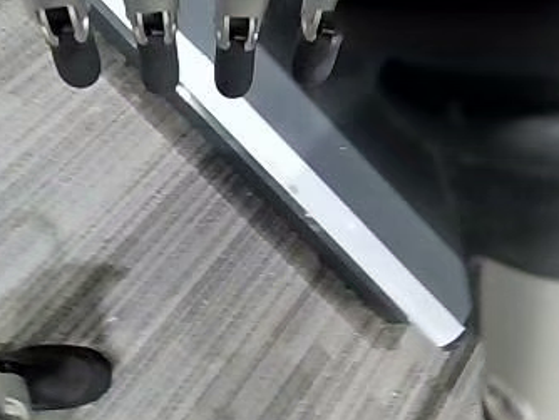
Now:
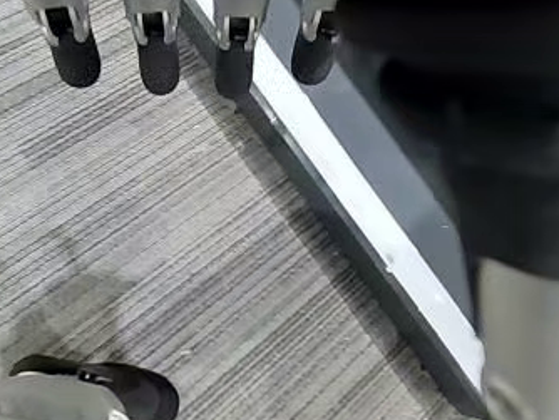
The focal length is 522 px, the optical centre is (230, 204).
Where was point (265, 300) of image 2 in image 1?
[185, 253]
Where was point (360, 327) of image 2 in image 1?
[283, 260]
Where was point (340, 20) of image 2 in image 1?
on the gripper
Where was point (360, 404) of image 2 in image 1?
[293, 333]
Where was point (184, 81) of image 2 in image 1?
hidden
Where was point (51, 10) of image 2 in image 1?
on the gripper
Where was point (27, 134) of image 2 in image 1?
out of view
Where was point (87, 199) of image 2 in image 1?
out of view
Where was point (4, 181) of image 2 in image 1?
out of view
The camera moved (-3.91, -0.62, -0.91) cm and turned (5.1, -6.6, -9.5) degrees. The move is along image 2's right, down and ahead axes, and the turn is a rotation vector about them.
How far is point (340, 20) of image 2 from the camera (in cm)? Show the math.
In image 1: it moves with the camera, so can't triangulate
Depth by eye ~ 5.8 cm
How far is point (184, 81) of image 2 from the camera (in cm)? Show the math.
In image 1: hidden, so can't triangulate
Depth by eye ~ 68.5 cm
